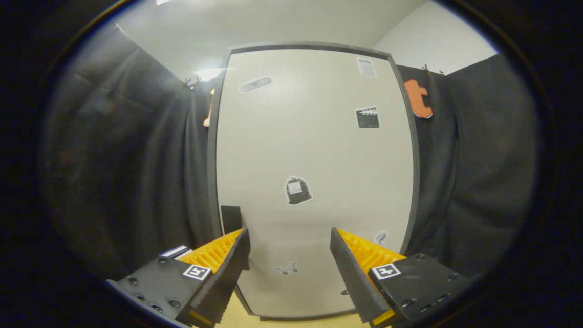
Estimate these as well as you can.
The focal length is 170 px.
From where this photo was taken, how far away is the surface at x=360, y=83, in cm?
26.4 centimeters.
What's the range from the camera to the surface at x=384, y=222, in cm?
26.5 centimeters.
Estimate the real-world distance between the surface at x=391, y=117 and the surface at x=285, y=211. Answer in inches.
10.8 inches.
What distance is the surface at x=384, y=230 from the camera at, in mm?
265 millimeters.
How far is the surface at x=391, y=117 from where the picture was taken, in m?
0.263 meters.
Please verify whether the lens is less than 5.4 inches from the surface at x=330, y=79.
No.
